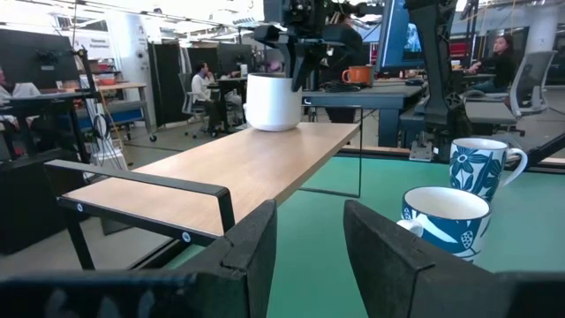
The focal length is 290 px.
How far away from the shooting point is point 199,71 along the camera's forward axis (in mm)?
4000

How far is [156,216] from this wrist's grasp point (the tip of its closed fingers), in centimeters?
15.2

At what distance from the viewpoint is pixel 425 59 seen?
0.602 metres

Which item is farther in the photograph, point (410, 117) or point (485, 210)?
point (410, 117)

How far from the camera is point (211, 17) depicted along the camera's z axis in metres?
4.455

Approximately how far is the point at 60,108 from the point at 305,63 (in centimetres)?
214.3

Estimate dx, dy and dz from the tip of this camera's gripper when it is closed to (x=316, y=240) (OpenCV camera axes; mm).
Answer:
(38, 101, 327)

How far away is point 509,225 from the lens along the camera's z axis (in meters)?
0.438

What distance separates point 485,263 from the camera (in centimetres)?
36.4

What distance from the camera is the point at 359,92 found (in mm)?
1198

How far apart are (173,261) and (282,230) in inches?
6.74

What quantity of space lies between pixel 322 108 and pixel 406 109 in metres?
0.346

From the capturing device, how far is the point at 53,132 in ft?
6.901

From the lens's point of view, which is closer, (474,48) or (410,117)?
(410,117)

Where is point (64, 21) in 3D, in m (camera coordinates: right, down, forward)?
(-2.666, -1.702, 3.426)

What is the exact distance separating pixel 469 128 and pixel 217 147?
0.568 meters

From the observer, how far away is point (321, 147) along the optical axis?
0.380 metres

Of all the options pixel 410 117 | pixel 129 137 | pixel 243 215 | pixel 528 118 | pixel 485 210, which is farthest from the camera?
pixel 129 137

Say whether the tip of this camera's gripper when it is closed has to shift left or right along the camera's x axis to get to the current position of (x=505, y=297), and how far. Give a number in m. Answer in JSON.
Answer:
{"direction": "right", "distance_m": 0.019}

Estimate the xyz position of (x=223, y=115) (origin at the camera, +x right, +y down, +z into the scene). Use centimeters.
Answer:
(-86.9, -66.6, 406.4)

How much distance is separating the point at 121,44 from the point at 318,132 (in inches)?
175.07

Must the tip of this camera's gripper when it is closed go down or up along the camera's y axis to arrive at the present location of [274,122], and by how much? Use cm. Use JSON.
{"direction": "up", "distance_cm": 8.6}

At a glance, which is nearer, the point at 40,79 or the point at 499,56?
the point at 40,79

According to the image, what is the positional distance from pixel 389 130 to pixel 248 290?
1144mm

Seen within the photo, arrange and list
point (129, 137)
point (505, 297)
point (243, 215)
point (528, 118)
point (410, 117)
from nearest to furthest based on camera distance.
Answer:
point (505, 297) → point (243, 215) → point (410, 117) → point (528, 118) → point (129, 137)

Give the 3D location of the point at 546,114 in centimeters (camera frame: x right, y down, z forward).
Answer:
(311.7, -56.9, 336.7)

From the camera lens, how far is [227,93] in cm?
417.9
